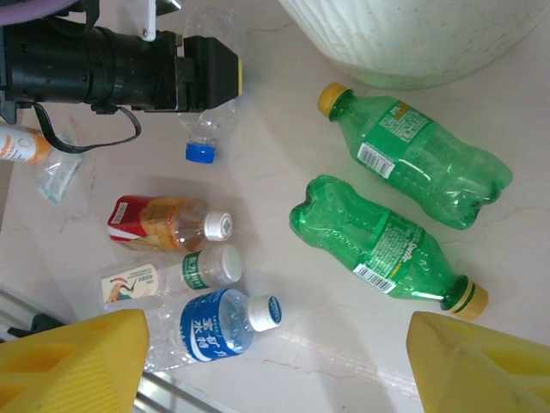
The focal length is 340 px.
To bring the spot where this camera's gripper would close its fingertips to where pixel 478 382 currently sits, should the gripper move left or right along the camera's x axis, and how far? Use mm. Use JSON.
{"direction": "right", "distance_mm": 38}

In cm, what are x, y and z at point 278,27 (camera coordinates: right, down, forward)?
(0.6, -19.5, 36.5)

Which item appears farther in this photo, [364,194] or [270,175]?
[270,175]

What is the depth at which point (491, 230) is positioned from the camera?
0.891 ft

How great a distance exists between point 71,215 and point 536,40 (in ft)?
1.859

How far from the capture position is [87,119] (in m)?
0.486

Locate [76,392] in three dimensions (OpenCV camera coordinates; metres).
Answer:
(-0.037, 0.035, 0.062)

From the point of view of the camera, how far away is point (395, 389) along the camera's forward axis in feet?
0.963

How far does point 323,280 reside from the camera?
32.7 centimetres

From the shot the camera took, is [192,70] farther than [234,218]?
No

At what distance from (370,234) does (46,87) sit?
0.817 feet

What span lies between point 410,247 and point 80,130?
1.561 feet

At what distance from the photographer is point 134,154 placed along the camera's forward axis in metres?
0.442

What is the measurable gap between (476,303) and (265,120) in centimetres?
25.7

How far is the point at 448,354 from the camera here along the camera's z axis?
7.4cm

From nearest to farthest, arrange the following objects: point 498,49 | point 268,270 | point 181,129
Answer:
point 498,49 → point 268,270 → point 181,129

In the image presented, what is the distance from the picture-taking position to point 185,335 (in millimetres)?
312

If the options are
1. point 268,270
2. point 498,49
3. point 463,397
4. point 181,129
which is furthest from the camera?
point 181,129

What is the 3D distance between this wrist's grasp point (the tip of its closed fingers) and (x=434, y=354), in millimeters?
40

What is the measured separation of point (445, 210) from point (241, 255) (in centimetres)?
20.8

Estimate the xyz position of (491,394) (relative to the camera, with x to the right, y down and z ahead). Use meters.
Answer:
(0.039, 0.034, 0.060)

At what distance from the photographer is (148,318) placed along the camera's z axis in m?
0.346

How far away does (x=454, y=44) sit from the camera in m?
0.222

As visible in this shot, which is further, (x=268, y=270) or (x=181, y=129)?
(x=181, y=129)

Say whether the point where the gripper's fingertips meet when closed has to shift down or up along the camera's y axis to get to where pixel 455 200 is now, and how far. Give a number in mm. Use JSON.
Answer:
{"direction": "up", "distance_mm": 38}

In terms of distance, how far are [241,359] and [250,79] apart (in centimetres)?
30.4

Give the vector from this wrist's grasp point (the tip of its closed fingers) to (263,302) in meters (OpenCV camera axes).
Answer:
(-0.010, 0.053, 0.211)
